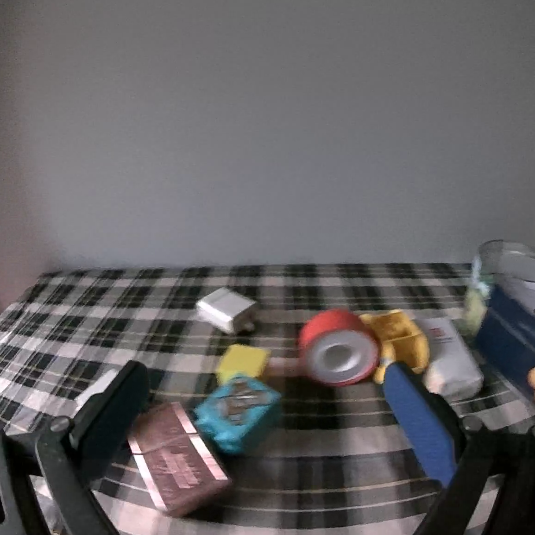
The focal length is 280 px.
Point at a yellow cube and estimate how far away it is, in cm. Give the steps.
Position in the image: (242, 361)
Endpoints: (218, 366), (269, 356)
Size in pixels = sqrt((269 - 218)**2 + (366 - 356)**2) = 52 px
True size ~ 3.7 cm
Distance from the camera = focal length * true size / size in pixels = 280 * 3.7 / 52 = 19.9 cm
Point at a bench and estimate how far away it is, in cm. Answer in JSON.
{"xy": [320, 513], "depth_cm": 11.8}
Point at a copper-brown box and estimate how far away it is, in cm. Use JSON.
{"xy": [177, 460], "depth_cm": 13.3}
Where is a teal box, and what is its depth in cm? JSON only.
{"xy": [238, 406], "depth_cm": 15.4}
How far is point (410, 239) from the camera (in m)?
0.36
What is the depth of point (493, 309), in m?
0.19
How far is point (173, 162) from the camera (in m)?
0.33
